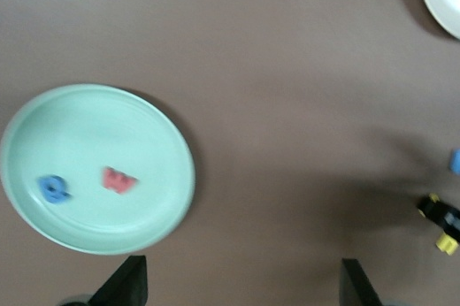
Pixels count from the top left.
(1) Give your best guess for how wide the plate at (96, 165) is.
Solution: Approx. 20.4 cm
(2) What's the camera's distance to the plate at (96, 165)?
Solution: Approx. 39.4 cm
